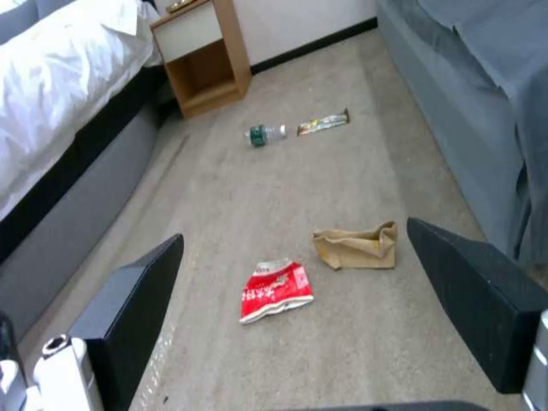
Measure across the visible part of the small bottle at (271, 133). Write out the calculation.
Physical size: about 16.8 cm
Opposite edges: (246, 139), (286, 130)
Apparent size = sqrt((286 - 246)^2 + (139 - 130)^2) = 41 px
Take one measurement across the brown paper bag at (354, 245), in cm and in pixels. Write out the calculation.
Physical size: about 17.1 cm
Opposite edges: (314, 246), (395, 245)
Apparent size = sqrt((395 - 314)^2 + (246 - 245)^2) = 81 px
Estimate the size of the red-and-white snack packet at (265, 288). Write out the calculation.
Physical size: about 15.2 cm
Opposite edges: (241, 297), (306, 275)
Apparent size = sqrt((306 - 241)^2 + (297 - 275)^2) = 69 px
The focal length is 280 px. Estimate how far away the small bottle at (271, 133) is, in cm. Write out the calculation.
Distance from the camera = focal length * physical size / apparent size = 280 * 16.8 / 41 = 114.7 cm
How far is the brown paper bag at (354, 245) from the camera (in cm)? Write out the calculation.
Distance from the camera = focal length * physical size / apparent size = 280 * 17.1 / 81 = 59.1 cm
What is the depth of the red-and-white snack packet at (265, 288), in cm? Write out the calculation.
Distance from the camera = focal length * physical size / apparent size = 280 * 15.2 / 69 = 61.7 cm
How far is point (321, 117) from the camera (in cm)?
114.9
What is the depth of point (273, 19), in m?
1.718
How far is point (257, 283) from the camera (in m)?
0.646
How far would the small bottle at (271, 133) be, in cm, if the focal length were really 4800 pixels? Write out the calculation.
Distance from the camera = focal length * physical size / apparent size = 4800 * 16.8 / 41 = 1966.8 cm
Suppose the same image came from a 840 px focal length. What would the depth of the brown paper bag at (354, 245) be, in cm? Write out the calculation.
Distance from the camera = focal length * physical size / apparent size = 840 * 17.1 / 81 = 177.3 cm
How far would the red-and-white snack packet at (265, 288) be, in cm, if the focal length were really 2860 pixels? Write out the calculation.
Distance from the camera = focal length * physical size / apparent size = 2860 * 15.2 / 69 = 630.0 cm
